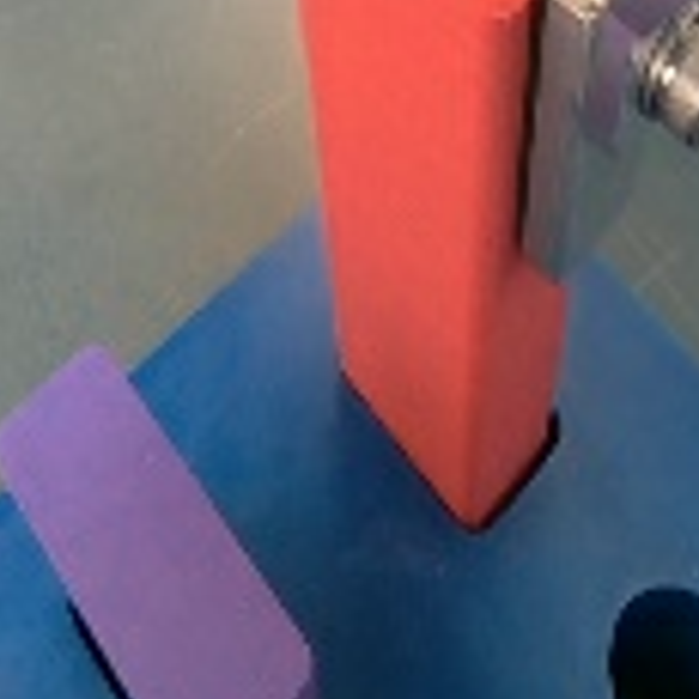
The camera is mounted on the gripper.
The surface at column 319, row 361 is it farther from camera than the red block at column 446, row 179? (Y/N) Y
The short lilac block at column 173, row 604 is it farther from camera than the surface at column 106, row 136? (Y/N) N
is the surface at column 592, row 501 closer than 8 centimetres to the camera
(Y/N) N
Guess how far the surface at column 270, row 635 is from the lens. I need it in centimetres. 13.1 centimetres
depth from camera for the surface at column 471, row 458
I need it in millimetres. 177 millimetres
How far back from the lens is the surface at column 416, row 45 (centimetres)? 12.3 centimetres
